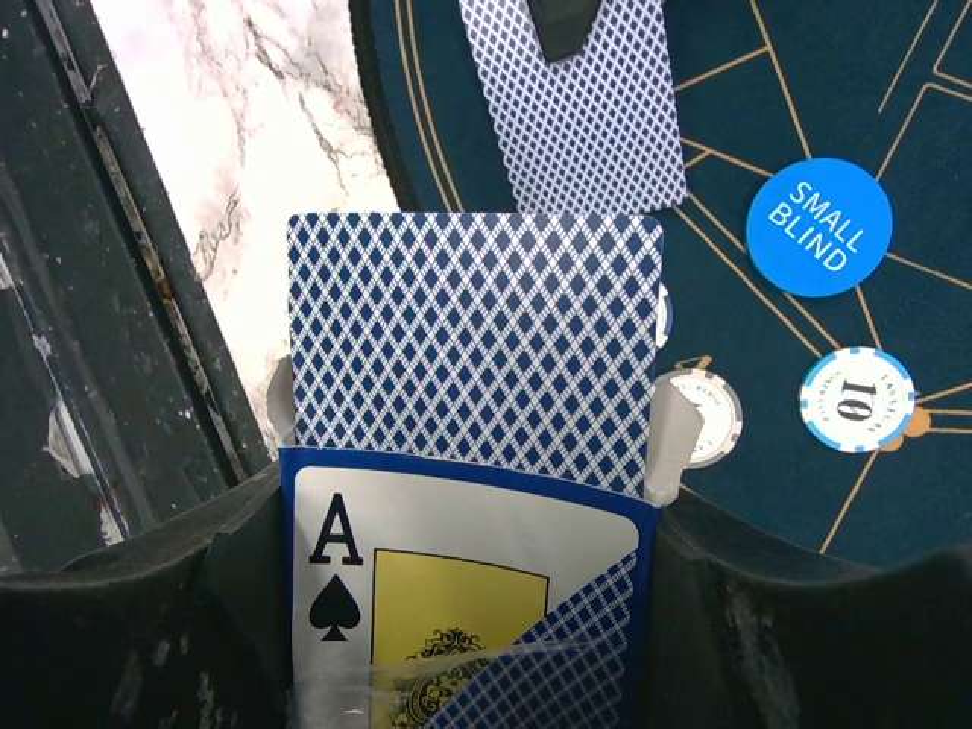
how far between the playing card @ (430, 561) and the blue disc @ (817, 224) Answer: Approx. 194 millimeters.
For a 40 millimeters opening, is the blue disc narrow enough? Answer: No.
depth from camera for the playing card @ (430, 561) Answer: Approx. 101 millimeters.
